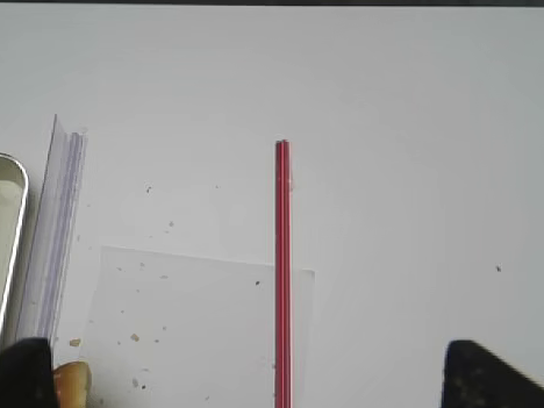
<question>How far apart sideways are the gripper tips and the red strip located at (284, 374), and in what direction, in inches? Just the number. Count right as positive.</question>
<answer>+1.0</answer>
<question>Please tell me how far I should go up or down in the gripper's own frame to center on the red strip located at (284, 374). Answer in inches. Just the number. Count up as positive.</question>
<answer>-6.2</answer>
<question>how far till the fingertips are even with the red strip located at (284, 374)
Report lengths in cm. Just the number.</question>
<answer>21.8</answer>
